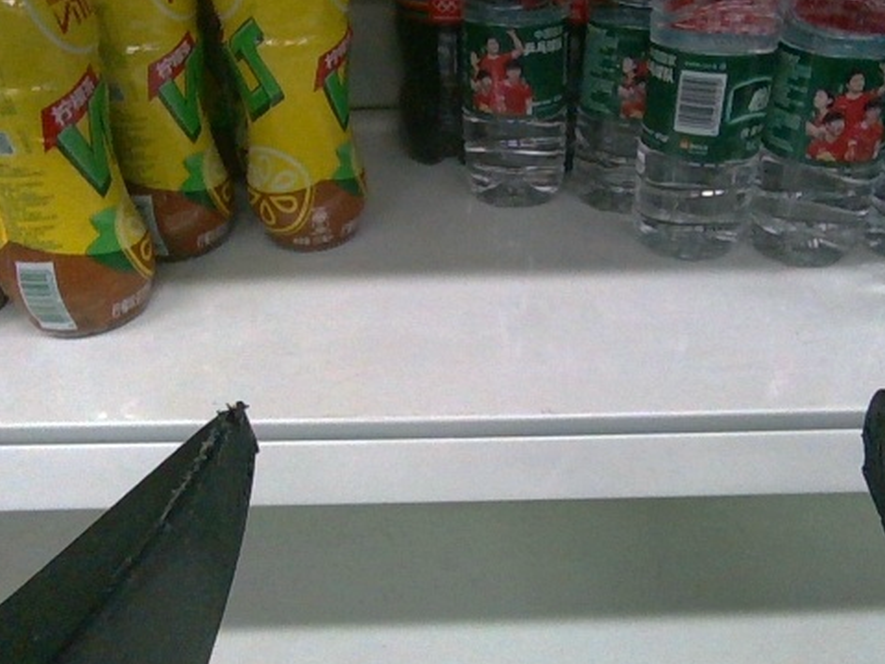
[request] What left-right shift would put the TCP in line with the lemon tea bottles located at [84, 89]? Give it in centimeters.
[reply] Left by 17.2 centimeters.
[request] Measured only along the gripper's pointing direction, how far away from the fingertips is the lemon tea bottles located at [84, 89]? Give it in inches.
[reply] Approximately 8.8 inches.
